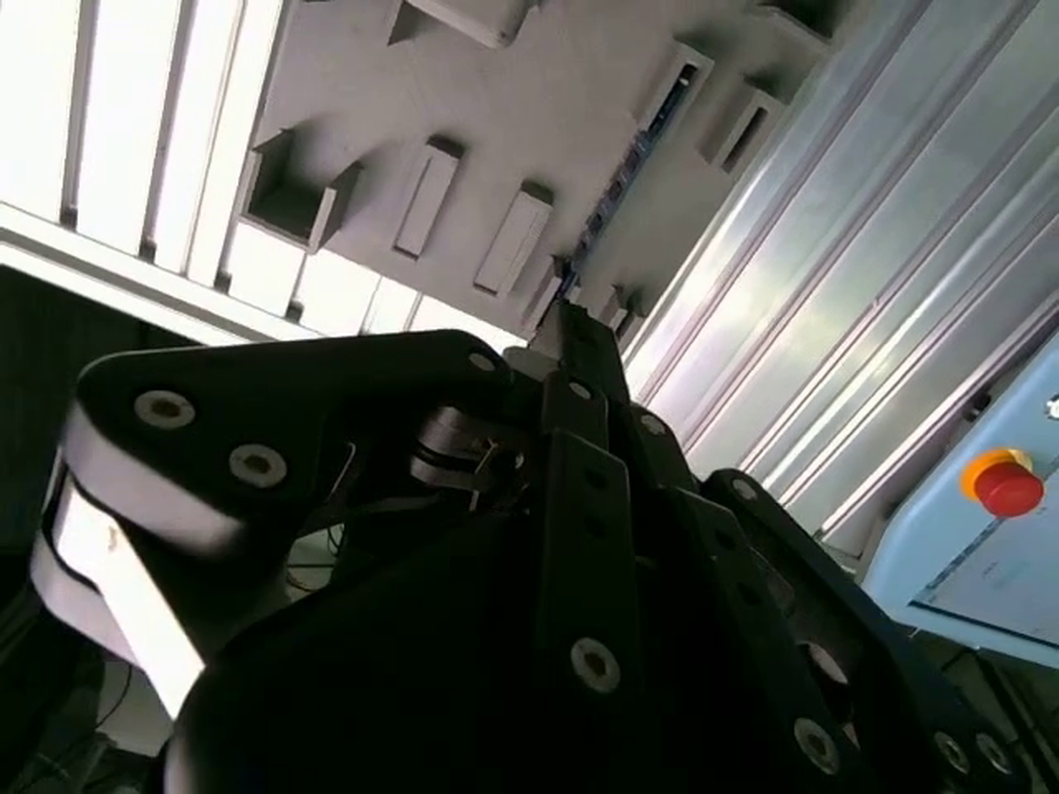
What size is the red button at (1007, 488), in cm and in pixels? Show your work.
Real span ≈ 3.0 cm
Edge pixels: (987, 468), (1029, 510)
Span in the image = sqrt((1029 - 987)^2 + (510 - 468)^2) = 59 px
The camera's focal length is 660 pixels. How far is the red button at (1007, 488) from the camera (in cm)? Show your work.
Distance from the camera = focal length * real span / span in the image = 660 * 3.0 / 59 = 33.6 cm
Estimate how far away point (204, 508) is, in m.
0.068
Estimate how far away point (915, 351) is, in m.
0.356
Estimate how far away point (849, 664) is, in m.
0.097
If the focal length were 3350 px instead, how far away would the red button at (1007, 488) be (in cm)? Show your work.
Distance from the camera = focal length * real span / span in the image = 3350 * 3.0 / 59 = 170.3 cm
